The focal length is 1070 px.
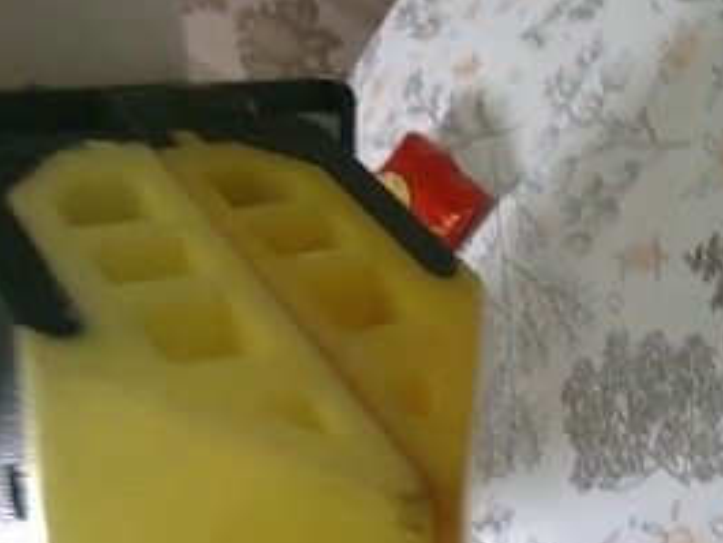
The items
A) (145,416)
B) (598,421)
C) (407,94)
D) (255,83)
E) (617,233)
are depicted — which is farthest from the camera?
(407,94)

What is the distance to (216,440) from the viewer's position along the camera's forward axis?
0.088m

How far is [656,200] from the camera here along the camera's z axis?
0.348m

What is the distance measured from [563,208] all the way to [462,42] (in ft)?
0.521

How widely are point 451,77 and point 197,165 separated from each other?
1.315 ft

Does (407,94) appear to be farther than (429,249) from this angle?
Yes

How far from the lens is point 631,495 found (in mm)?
303

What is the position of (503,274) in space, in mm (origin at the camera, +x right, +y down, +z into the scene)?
(53, 1, 404)

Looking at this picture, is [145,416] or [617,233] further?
[617,233]

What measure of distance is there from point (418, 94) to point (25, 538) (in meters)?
0.457

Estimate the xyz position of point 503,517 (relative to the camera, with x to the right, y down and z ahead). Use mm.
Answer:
(46, 80, 345)

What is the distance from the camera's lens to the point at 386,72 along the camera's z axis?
58.4 cm

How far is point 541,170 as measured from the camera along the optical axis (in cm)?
41.3

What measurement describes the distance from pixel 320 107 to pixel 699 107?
216mm

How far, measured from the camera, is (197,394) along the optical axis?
3.55 inches

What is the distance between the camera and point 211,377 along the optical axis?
3.63 inches

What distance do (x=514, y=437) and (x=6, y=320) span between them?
281mm

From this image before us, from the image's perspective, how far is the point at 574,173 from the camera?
0.394 metres

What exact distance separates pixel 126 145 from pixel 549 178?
0.299 metres

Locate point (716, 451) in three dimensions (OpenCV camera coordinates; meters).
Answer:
(0.095, 0.048, 0.284)

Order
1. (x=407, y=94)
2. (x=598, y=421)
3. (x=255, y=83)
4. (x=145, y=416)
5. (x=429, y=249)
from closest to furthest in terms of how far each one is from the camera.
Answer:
(x=145, y=416) < (x=429, y=249) < (x=255, y=83) < (x=598, y=421) < (x=407, y=94)

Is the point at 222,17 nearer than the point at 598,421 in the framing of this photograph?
No

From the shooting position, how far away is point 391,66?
579mm
